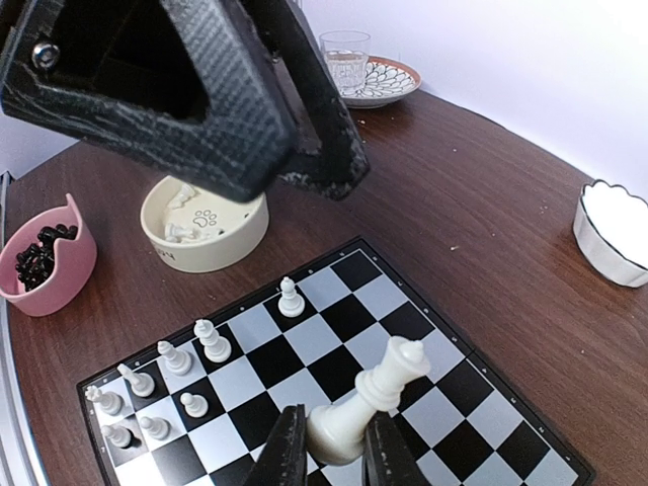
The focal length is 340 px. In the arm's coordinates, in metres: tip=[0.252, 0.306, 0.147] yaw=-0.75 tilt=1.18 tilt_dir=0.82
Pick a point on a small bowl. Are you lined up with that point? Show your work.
Small bowl: pixel (611, 223)
Going straight down, the gripper lands at: (334, 424)
Error right in the picture ≈ 0.340 m
Error up in the picture ≈ 0.209 m
Picture right, in the arm's axes = (cos(yaw), sin(yaw)) = (cos(-0.75), sin(-0.75)) = (0.732, -0.682)
Picture up, in the arm's axes = (-sin(yaw), cos(yaw)) = (0.682, 0.732)
Move = error right × picture right + error up × picture up = 0.340 × (0.732, -0.682) + 0.209 × (0.682, 0.732) = (0.391, -0.079) m
Goal = tip + move = (0.252, 0.306) + (0.391, -0.079) = (0.643, 0.227) m
Length of the move = √(0.391² + (-0.079)²) = 0.399 m
Lined up (within 0.02 m)? 0.399 ≥ 0.02, so no
